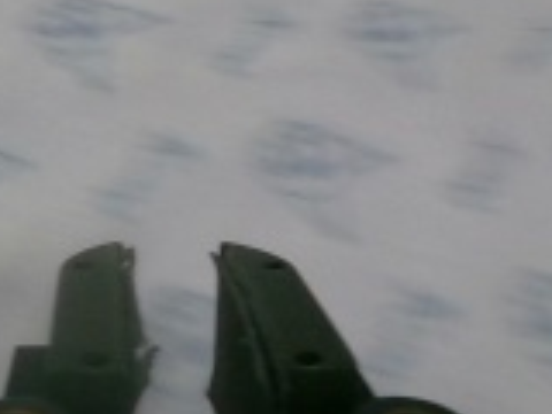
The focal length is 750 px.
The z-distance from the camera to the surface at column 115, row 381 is 76 millimetres.
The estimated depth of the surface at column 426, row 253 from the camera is 187 millimetres.
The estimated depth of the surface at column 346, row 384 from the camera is 79 millimetres.
